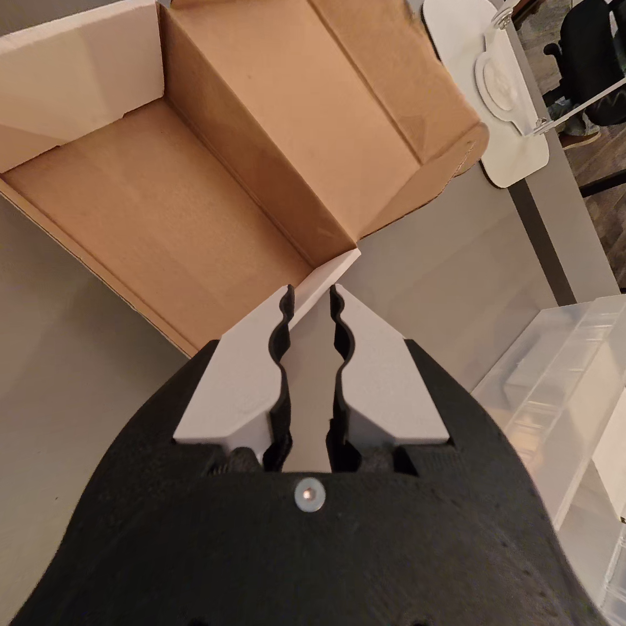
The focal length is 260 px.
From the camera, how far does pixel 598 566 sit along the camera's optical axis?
24.5 centimetres

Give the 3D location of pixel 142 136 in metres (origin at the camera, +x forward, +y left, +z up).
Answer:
(0.161, 0.104, 0.108)

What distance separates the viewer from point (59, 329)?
0.448 feet

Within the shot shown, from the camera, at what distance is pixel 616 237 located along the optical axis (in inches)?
93.37

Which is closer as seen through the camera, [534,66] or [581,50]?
[581,50]

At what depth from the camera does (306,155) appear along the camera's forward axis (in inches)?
6.17

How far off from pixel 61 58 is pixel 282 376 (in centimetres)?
16.7

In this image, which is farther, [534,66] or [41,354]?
[534,66]

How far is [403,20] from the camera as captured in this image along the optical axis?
167 mm

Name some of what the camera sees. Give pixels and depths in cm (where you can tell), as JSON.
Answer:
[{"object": "clear bin", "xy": [558, 389]}, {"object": "grey table", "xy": [51, 321], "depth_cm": 13.5}]

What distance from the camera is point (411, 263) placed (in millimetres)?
246

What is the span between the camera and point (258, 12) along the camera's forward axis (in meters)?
0.151

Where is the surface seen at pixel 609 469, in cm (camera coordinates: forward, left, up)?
(25.5, -28.8, -15.1)

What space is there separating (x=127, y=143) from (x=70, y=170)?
0.035 metres

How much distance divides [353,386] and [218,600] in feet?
0.165

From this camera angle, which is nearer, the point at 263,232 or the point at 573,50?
the point at 263,232

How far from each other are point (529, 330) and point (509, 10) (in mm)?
374

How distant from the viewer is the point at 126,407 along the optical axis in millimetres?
145
